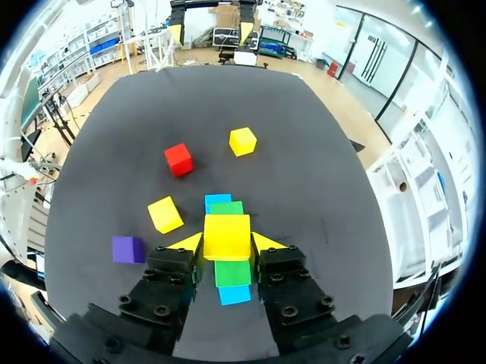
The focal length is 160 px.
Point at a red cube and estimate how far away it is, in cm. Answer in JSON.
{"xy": [179, 159], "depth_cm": 20.2}
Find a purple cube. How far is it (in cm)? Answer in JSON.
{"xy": [127, 246], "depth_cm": 13.5}
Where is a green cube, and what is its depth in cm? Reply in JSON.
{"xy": [231, 273], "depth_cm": 11.5}
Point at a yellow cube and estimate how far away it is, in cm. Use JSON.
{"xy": [241, 138], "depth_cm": 23.3}
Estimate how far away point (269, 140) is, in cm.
27.8
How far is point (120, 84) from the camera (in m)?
0.360
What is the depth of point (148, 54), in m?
1.800
